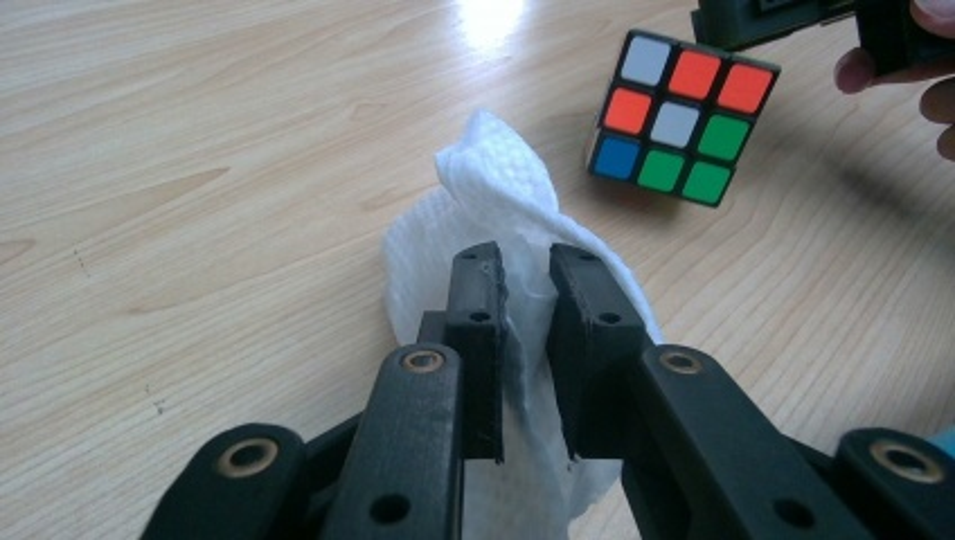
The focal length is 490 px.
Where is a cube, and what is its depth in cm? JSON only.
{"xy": [676, 120], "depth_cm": 19.4}
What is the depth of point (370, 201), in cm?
21.0
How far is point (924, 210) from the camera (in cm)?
25.2
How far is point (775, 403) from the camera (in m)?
0.173
